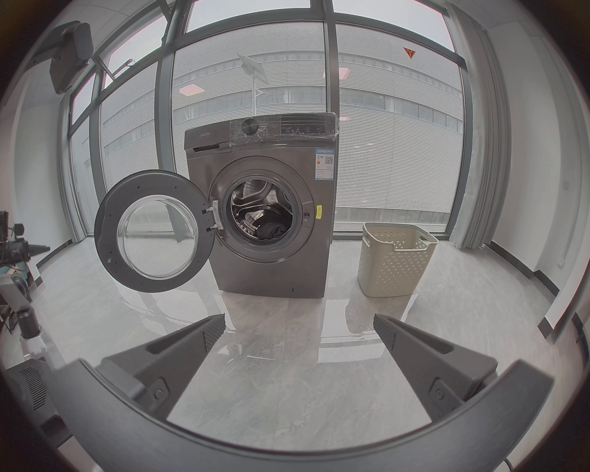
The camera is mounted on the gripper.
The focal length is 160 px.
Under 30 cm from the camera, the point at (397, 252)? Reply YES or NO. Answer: NO
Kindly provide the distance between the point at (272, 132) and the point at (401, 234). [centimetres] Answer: about 87.7 cm
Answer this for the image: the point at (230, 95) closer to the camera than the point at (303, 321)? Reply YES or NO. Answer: NO
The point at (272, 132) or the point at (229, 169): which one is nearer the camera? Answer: the point at (272, 132)
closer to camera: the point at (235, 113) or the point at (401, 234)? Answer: the point at (401, 234)
